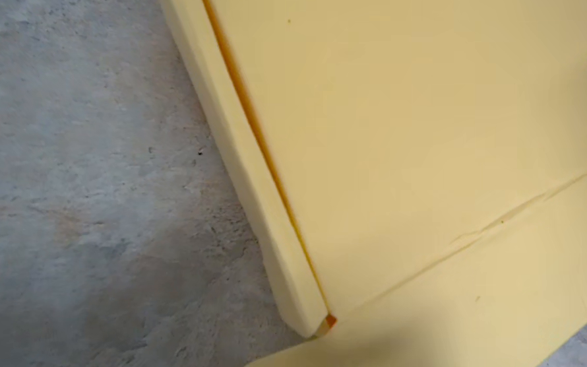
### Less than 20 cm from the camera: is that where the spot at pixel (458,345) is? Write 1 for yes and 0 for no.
1

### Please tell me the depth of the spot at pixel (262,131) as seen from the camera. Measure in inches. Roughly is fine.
It's roughly 4 in from the lens.

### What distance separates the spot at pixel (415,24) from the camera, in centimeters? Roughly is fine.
Estimated at 13 cm.

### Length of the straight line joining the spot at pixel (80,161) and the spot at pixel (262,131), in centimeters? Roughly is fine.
Approximately 6 cm.

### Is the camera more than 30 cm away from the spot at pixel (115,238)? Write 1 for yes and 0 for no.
0

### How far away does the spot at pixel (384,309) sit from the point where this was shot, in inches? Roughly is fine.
Close to 4 in.

